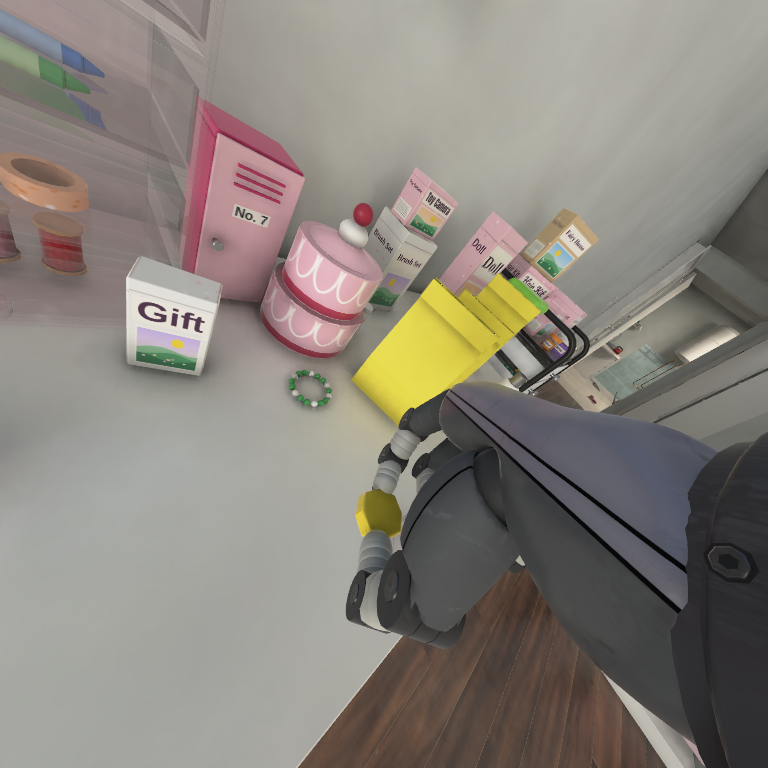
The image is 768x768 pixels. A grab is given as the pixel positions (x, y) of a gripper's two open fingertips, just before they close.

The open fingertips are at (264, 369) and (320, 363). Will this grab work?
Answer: No

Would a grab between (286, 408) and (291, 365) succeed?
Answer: No

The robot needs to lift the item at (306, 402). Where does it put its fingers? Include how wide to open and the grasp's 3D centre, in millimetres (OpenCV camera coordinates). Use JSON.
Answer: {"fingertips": [[282, 373], [335, 405]], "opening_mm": 80, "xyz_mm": [-100, 8, 363]}

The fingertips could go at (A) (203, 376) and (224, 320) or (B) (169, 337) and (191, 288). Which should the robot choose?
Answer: B

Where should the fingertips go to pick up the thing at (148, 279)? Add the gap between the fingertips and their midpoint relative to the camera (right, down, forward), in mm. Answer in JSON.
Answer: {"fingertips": [[108, 293], [230, 323]], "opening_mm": 87, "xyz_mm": [-186, -66, 242]}

